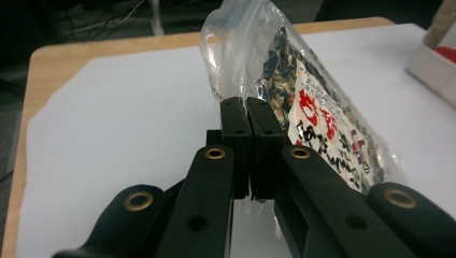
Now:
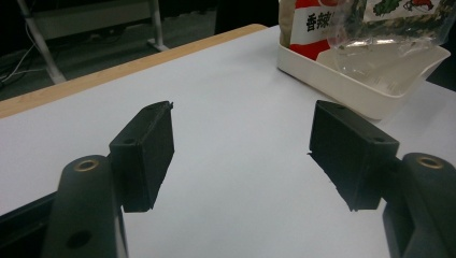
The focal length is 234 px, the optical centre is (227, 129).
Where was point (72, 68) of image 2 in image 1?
[171, 24]
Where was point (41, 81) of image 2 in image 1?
[144, 30]
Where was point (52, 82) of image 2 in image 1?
[152, 33]
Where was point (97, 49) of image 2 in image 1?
[195, 12]
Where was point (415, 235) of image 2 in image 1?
on the gripper
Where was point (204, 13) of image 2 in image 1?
out of view
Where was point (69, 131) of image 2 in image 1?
[204, 76]
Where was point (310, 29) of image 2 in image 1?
out of view
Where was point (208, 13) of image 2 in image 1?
out of view
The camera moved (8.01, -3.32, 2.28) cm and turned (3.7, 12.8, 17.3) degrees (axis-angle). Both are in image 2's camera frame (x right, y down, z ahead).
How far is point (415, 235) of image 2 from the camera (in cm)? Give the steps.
In image 1: it moves with the camera, so can't triangulate
Depth ≈ 5.5 cm
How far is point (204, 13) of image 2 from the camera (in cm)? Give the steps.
In image 1: out of view, so can't triangulate
Depth ≈ 256.7 cm
